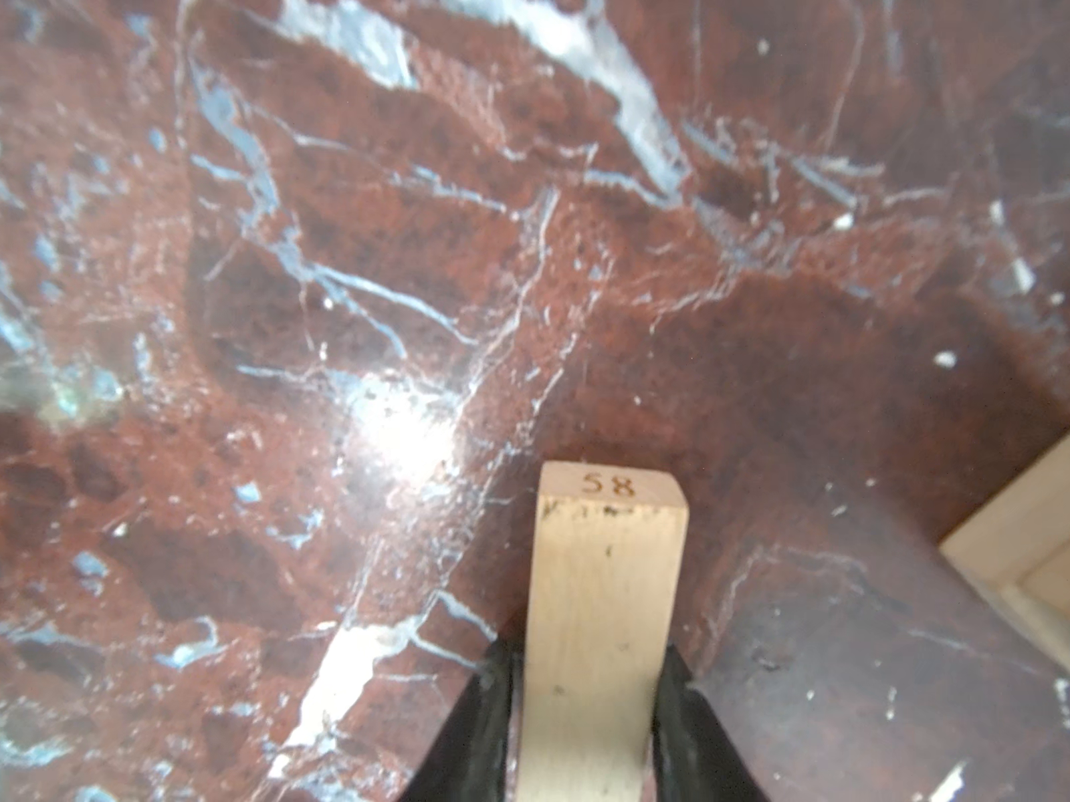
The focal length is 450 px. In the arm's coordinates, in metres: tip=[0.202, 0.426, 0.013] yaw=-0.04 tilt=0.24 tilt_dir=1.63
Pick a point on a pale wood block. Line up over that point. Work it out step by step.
Pale wood block: at (603, 590)
Where the gripper would land: (570, 662)
Offset right in the image ≈ 0.006 m
Offset up in the image ≈ 0.025 m
Image right, in the arm's axes = (cos(yaw), sin(yaw)) = (cos(-0.04), sin(-0.04)) = (0.999, -0.040)
Image up, in the arm's axes = (-sin(yaw), cos(yaw)) = (0.040, 0.999)
Move = offset right · image right + offset up · image up = 0.006 · (0.999, -0.040) + 0.025 · (0.040, 0.999) = (0.007, 0.025) m
Goal = tip + move = (0.202, 0.426) + (0.007, 0.025) = (0.209, 0.451) m
Distance to move = √(0.007² + 0.025²) = 0.026 m
Lined up to begin with (within 0.02 m)? 0.026 ≥ 0.02, so no
